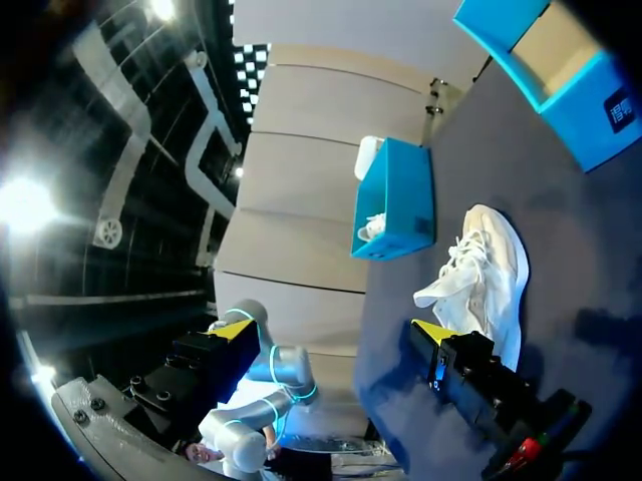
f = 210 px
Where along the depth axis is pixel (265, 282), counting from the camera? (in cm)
About 169.2 cm.
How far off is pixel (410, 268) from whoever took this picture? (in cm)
Estimated at 60.7 cm.
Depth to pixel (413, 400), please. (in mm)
Looks like 408 mm.
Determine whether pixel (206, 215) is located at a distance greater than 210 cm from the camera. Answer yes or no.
yes
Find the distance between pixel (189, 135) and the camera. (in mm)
Depth: 3384 mm.
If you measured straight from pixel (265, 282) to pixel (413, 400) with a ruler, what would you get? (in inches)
I get 59.4 in.
